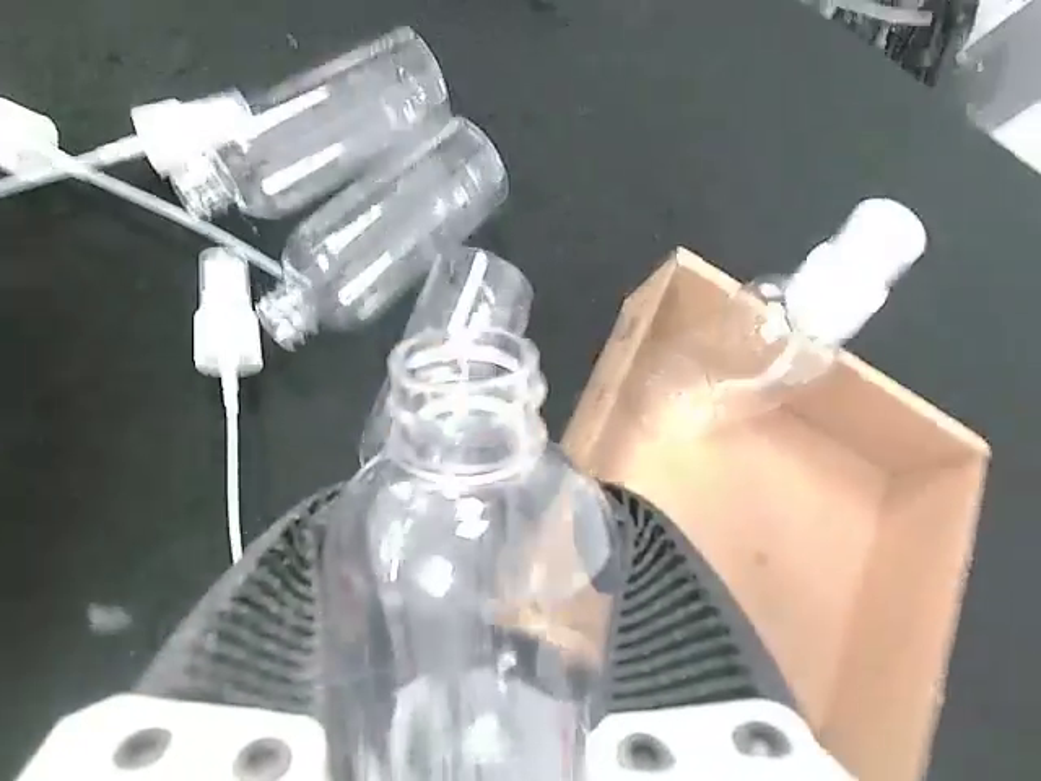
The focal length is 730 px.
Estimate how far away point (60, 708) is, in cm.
24.0
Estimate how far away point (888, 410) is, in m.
0.310
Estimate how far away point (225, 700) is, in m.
0.082
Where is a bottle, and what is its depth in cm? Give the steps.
Location: (374, 239)
Edge pixels: (268, 332), (489, 140)
Apparent span = √((489 - 268)² + (332 - 140)²) = 293 px
Physical span ≈ 12.4 cm
Distance from the camera = focal length × physical span / apparent span = 730 × 12.4 / 293 = 30.9 cm
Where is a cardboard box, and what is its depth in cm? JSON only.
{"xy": [830, 505], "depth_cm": 32.8}
